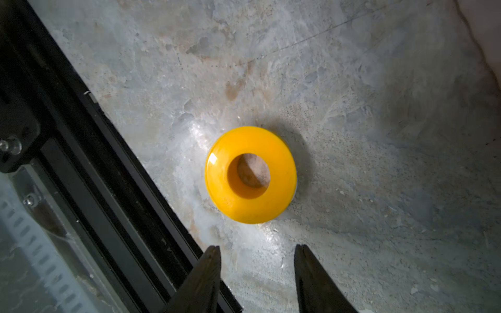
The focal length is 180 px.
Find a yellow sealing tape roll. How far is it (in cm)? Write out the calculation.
Position in the image: (251, 205)
Edges: (250, 126), (250, 223)
Apparent span = 223 - 126 = 97 px
Actual span ≈ 5.7 cm
Distance = focal length * actual span / apparent span = 180 * 5.7 / 97 = 10.6 cm
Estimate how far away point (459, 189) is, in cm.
11.2
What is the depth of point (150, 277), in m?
0.16
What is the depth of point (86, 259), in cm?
16.3
